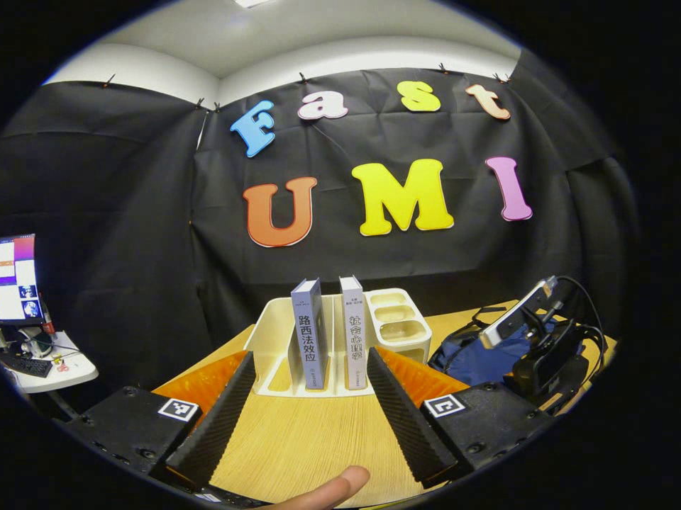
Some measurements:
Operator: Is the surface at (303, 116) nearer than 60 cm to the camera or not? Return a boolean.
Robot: false
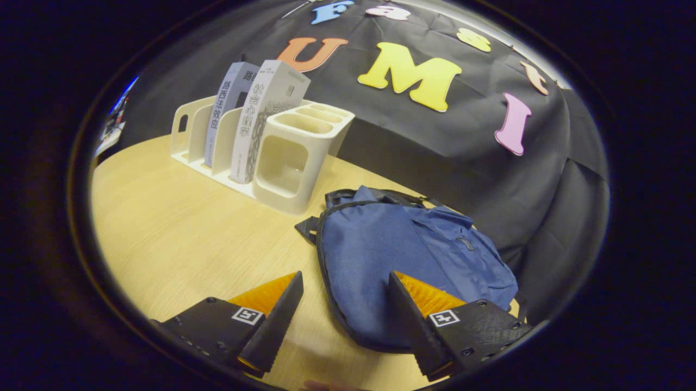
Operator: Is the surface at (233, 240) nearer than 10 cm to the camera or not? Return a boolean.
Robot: false
